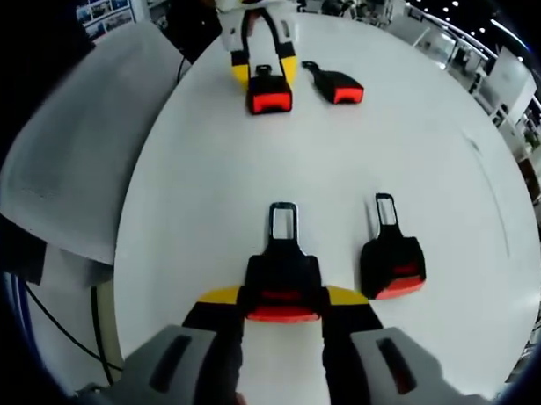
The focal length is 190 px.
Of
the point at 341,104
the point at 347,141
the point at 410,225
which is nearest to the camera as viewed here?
the point at 410,225

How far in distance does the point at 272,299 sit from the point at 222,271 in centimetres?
5.2

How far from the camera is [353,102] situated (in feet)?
0.68

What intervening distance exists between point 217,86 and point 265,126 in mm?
138

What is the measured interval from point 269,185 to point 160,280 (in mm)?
128

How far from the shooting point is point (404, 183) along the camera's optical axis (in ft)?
0.52

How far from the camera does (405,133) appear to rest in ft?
0.63

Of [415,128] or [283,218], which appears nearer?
[283,218]

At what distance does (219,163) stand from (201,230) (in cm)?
6.8

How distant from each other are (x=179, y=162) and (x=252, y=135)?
83 mm

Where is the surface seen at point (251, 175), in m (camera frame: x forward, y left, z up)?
(0.168, 0.018, 0.025)

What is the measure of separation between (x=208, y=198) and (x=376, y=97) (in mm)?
287

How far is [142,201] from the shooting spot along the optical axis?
6.40 inches

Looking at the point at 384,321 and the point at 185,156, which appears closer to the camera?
the point at 384,321

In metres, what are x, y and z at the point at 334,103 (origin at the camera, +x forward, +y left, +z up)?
(0.208, -0.083, 0.130)

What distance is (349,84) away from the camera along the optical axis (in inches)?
7.45

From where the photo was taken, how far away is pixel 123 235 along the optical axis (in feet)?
0.48

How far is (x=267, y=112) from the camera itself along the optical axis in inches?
7.98

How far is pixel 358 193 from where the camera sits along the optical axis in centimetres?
15.6

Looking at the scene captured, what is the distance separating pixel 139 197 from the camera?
16.5 cm

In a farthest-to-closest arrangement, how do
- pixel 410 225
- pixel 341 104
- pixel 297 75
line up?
pixel 297 75, pixel 341 104, pixel 410 225

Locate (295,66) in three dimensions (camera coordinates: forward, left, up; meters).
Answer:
(0.191, -0.030, 0.176)

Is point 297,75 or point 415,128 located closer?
point 415,128
